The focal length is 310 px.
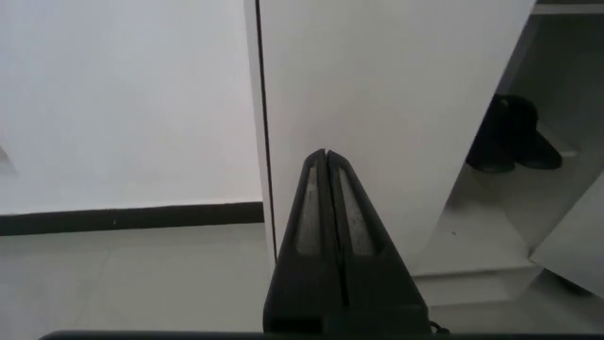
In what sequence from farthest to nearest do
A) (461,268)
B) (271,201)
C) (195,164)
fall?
(195,164) → (461,268) → (271,201)

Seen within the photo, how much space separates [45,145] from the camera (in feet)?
1.998

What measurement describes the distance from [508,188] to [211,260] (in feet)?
2.152

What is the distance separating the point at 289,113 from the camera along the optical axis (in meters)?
0.291

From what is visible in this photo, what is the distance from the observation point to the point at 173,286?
0.666 m

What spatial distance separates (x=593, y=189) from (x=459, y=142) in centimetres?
27.1

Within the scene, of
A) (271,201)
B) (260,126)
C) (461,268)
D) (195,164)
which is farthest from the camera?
(195,164)

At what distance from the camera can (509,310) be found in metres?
0.651

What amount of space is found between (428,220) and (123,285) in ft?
2.085

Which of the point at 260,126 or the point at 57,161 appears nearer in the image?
the point at 260,126

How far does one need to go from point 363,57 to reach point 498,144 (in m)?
0.313

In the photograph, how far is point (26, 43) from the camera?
1.622ft

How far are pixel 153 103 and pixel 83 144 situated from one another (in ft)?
0.591

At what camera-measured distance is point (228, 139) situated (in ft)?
2.062

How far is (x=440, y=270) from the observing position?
552 millimetres

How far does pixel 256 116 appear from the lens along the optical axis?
284mm

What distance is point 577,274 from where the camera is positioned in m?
0.513

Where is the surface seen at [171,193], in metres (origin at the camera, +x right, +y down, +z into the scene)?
(-0.295, 0.043, 0.707)

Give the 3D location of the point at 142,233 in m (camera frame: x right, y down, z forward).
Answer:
(-0.384, 0.145, 0.753)

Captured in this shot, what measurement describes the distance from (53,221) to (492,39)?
0.907 m

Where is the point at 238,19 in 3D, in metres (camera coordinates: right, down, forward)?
(-0.097, -0.243, 0.484)

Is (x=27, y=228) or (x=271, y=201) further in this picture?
(x=27, y=228)

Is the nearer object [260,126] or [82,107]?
[260,126]
